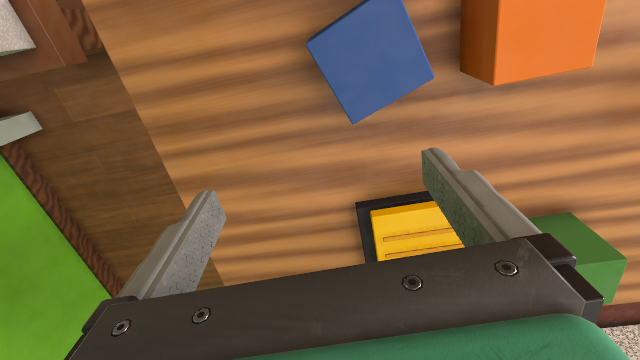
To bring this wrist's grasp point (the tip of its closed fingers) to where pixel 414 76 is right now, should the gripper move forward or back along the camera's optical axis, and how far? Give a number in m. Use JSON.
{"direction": "forward", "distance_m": 0.154}

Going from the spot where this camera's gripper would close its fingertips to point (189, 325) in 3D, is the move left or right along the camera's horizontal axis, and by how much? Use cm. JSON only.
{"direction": "left", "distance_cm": 3.0}

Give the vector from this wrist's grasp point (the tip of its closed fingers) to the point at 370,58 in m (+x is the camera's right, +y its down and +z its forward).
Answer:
(0.053, -0.128, 0.146)

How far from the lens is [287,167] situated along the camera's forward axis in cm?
46.7

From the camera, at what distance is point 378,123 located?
1.413 ft

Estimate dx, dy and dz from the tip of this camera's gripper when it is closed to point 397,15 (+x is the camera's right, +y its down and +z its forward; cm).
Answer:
(7.5, -16.2, 12.7)

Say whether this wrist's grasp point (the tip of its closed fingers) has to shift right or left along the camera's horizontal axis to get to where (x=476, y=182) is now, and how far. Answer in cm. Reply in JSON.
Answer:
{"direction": "right", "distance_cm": 6.2}

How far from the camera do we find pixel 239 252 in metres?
0.55

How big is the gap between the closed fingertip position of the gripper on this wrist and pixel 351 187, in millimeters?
321

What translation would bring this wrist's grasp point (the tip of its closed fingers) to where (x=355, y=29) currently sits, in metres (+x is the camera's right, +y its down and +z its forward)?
(0.036, -0.151, 0.134)

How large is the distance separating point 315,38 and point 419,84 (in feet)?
0.39

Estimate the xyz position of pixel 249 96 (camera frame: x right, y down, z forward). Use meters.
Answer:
(-0.097, -0.114, 0.415)

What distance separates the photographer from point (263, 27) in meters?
0.37

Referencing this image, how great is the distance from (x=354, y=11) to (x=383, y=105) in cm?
9.8

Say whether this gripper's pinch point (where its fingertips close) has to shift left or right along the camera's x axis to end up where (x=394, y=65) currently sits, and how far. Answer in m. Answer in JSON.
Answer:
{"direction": "right", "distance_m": 0.078}

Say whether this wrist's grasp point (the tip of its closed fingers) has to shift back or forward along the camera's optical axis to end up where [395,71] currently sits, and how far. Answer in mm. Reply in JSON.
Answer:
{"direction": "forward", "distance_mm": 152}

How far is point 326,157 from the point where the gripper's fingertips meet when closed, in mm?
295

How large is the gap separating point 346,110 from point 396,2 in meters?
0.11

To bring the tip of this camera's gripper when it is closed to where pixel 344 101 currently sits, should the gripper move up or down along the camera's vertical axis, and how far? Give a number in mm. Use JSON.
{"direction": "up", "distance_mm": 89}

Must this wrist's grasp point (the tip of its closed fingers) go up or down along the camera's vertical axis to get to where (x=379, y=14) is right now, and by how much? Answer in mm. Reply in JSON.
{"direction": "up", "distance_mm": 163}
